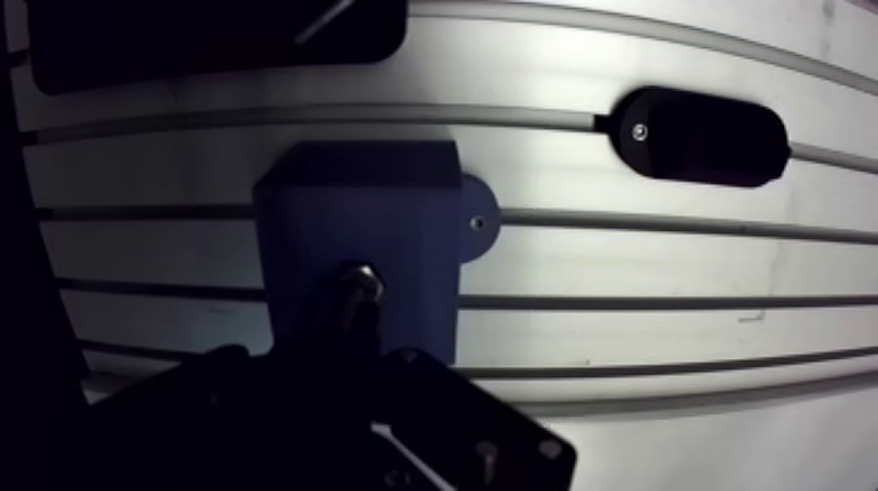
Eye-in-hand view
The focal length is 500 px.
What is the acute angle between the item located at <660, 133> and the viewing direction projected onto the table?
approximately 88°
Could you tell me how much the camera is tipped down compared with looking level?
approximately 65°
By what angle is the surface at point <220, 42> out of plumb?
approximately 85°
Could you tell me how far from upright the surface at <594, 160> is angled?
approximately 90°
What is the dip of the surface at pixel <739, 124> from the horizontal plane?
approximately 63°
